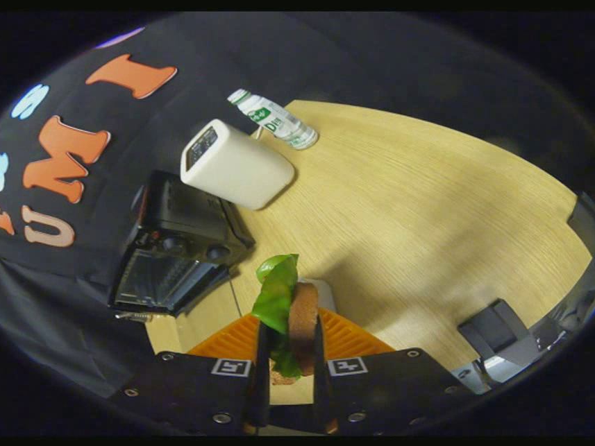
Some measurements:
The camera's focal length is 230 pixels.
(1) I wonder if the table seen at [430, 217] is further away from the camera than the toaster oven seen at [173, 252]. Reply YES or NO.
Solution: NO
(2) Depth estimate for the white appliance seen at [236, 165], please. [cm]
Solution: 31.7 centimetres
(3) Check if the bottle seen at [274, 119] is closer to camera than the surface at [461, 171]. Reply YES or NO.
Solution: NO
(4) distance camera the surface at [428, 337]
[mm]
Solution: 168 millimetres
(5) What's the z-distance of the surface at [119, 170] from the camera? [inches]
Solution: 20.4 inches
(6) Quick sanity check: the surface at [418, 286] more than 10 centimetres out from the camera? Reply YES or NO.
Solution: YES
